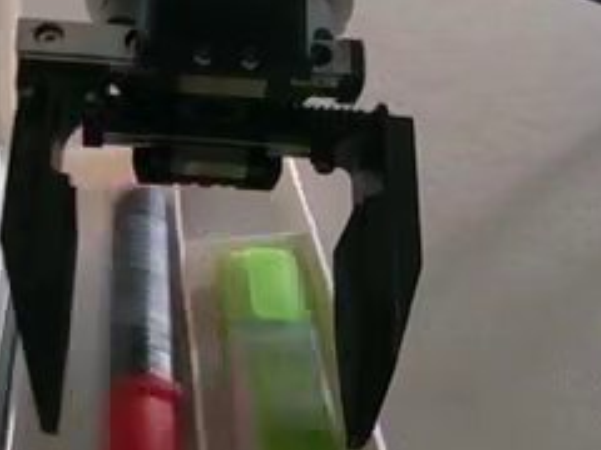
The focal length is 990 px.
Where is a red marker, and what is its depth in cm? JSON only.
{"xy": [143, 393], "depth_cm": 22.4}
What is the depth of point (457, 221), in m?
0.304
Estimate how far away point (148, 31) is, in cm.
19.5
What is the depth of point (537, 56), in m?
0.388
